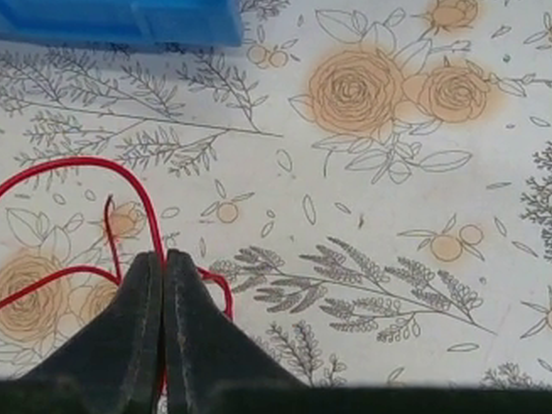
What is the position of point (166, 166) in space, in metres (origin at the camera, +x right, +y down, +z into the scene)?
(-0.050, -0.018, 0.297)

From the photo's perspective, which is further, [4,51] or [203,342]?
[4,51]

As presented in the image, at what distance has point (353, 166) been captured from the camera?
0.288m

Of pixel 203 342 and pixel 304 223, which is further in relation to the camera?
pixel 304 223

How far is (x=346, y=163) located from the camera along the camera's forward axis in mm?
289

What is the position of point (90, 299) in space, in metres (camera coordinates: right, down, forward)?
(-0.081, 0.041, 0.283)

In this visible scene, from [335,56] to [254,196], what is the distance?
0.243 ft

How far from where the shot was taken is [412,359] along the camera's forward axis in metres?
0.264

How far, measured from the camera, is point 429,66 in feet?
0.975

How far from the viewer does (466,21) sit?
0.989ft

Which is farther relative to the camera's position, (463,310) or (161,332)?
(463,310)

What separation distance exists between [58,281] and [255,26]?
149 millimetres

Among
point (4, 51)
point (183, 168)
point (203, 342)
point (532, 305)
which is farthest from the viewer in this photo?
point (4, 51)

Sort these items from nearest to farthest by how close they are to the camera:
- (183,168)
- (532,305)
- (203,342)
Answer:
(203,342), (532,305), (183,168)

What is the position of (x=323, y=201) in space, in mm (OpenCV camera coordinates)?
(19, -2, 285)

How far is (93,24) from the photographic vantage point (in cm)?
28.3

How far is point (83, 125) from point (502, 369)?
0.672 feet

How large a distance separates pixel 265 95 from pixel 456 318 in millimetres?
123

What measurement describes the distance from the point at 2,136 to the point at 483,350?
23.3 centimetres

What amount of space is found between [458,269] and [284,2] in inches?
5.66

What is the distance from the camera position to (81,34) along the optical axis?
0.292m

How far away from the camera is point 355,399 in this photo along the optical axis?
0.035m

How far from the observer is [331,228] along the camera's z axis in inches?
11.08
